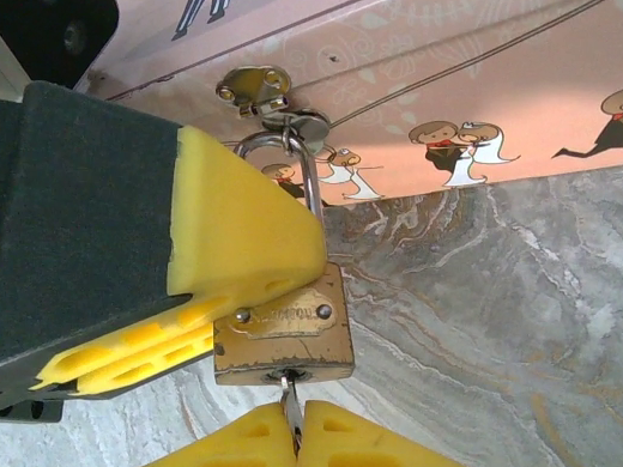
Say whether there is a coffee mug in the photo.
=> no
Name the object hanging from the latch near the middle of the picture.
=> a padlock
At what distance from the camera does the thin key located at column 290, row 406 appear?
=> 88 mm
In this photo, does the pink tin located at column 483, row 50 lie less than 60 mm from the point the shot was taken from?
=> nope
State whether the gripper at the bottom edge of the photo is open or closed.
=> The gripper is closed, with its fingers pinched around a small metal object.
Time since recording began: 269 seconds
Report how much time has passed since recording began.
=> 269 seconds
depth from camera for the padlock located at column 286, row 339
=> 97 mm
